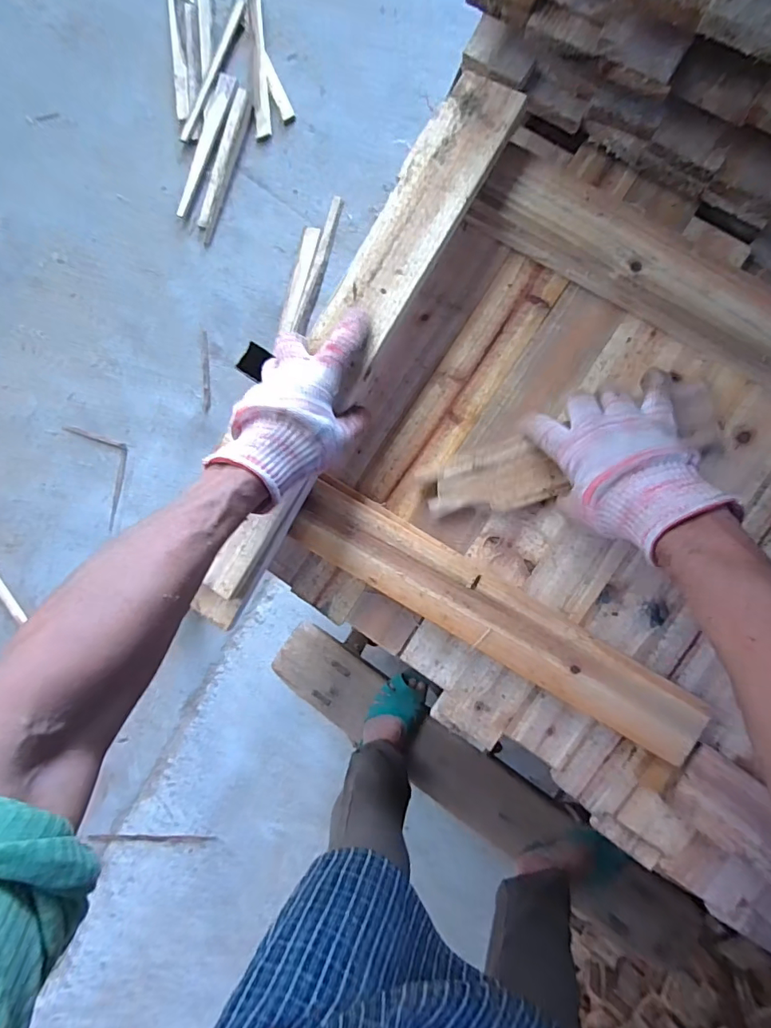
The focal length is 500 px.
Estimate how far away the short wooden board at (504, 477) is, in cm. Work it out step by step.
Edge pixels: (425, 504), (553, 461)
True size ~ 12.4 cm
Size in pixels = sqrt((553 - 425)**2 + (504 - 461)**2) = 135 px
Distance = focal length * true size / size in pixels = 500 * 12.4 / 135 = 45.9 cm
